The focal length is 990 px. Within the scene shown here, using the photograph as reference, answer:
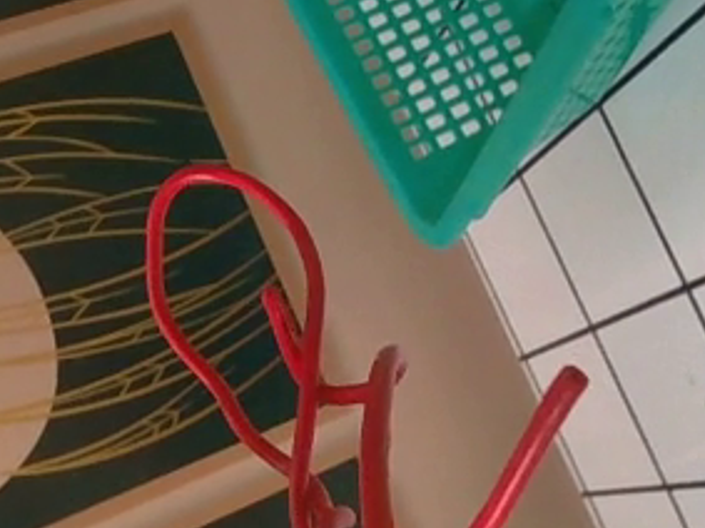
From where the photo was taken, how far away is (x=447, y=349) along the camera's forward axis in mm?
728

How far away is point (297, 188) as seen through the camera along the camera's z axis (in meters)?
0.753

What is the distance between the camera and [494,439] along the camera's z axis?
71.8 cm

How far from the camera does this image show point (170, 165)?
0.737 meters

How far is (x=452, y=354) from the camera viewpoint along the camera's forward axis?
0.727 metres

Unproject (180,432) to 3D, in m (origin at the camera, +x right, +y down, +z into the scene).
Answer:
(-0.121, 0.119, 0.689)

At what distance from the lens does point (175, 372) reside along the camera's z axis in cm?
69.9

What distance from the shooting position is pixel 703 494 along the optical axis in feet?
1.704

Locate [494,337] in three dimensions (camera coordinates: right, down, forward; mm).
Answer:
(100, 52, 687)

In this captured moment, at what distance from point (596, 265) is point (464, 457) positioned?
0.231 metres

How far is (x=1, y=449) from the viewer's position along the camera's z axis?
2.162 feet

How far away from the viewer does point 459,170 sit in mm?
476

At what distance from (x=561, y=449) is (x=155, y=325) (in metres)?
0.297

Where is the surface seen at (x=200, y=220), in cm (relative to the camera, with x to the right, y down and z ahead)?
(-11.2, -3.1, 73.1)

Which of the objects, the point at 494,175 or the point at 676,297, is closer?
the point at 494,175

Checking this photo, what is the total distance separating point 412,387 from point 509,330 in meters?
0.097

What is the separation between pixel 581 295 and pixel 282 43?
0.342 meters

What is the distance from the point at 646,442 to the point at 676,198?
0.167 metres

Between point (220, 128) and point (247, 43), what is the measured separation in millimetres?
74
